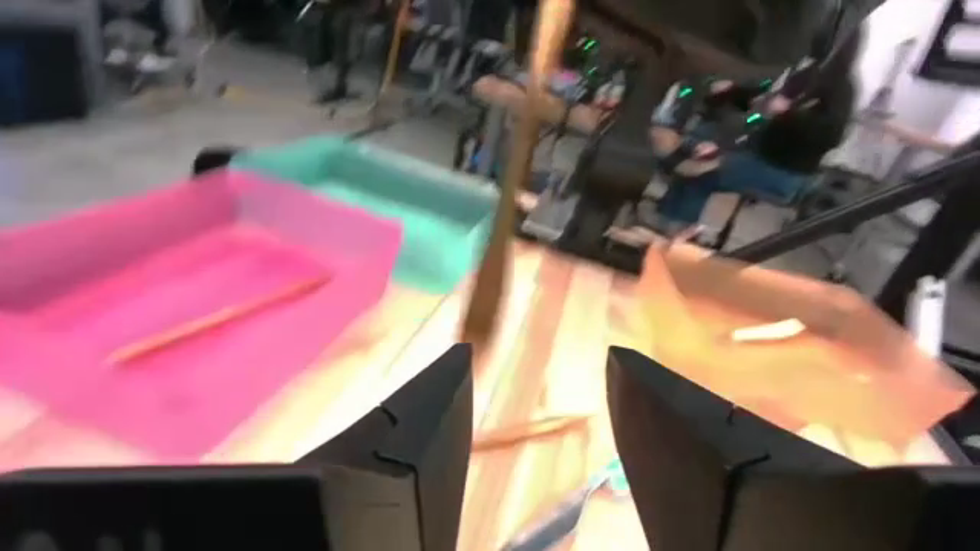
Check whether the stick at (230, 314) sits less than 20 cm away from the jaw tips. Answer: no
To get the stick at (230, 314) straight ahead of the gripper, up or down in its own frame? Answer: down
